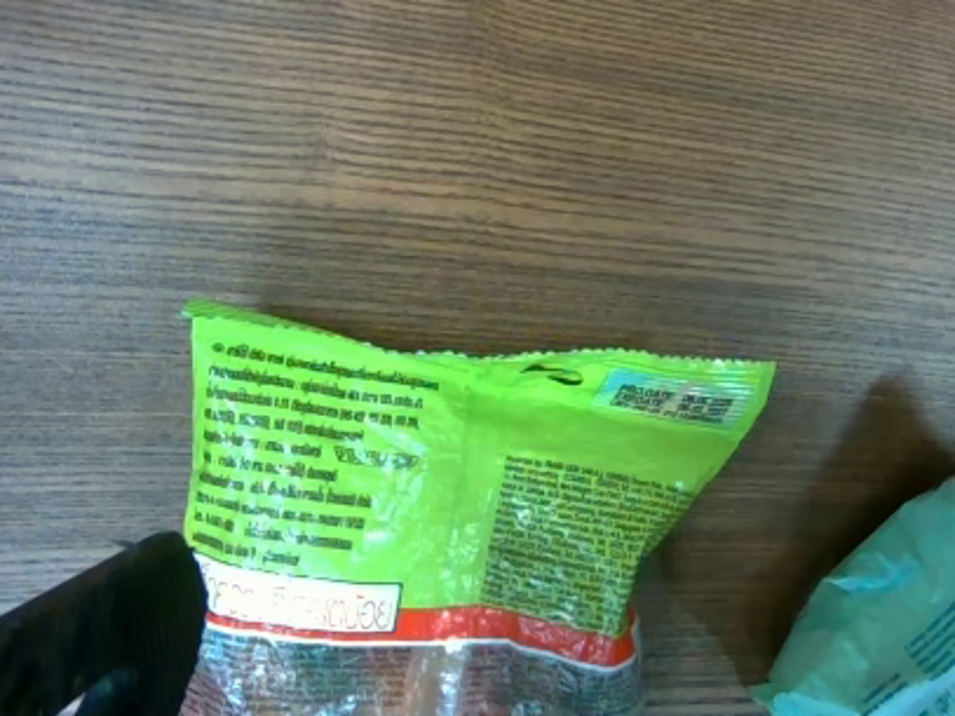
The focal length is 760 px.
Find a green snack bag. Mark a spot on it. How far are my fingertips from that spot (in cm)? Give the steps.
Where the fingertips would meet: at (578, 574), depth ≈ 9.5 cm
Green snack bag: at (435, 494), depth ≈ 17.9 cm
Forward = object depth - fingertip depth = 17.9 - 9.5 = 8.4 cm
Right of the fingertips ≈ -3.5 cm
Down from the fingertips ≈ 1.1 cm
Total distance = sqrt(forward^2 + right^2 + down^2) = sqrt(8.4^2 + (-3.5)^2 + 1.1^2) = 9.2 cm
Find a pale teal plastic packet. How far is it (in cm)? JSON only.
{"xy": [874, 665], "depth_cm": 21.3}
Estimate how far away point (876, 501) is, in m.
0.247
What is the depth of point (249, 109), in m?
0.193
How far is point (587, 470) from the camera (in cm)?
18.8
